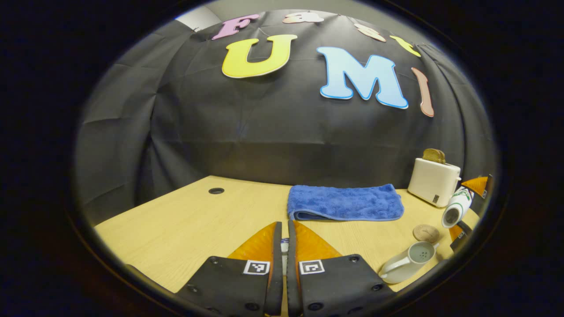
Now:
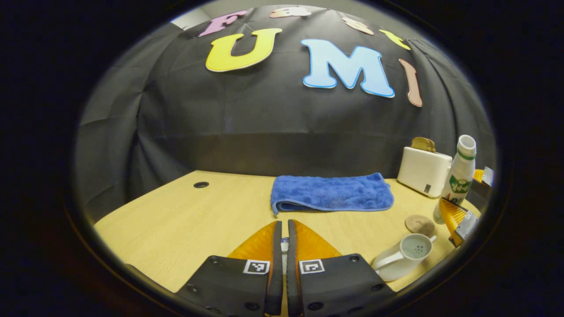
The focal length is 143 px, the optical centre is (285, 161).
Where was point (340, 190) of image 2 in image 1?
[354, 201]
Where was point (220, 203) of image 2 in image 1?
[236, 210]
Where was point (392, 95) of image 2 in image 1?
[406, 106]
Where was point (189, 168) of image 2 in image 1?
[204, 174]
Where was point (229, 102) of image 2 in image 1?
[246, 110]
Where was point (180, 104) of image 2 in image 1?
[195, 109]
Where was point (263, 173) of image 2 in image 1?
[279, 181]
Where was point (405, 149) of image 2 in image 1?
[416, 160]
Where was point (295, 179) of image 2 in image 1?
[310, 189]
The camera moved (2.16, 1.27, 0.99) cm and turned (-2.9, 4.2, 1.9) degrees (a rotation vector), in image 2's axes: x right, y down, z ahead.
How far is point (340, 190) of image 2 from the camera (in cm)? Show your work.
In image 1: (354, 201)
Lens distortion: too large to triangulate
Depth ≈ 39.7 cm
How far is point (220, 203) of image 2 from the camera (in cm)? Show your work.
In image 1: (236, 210)
Lens distortion: too large to triangulate
Depth ≈ 36.2 cm
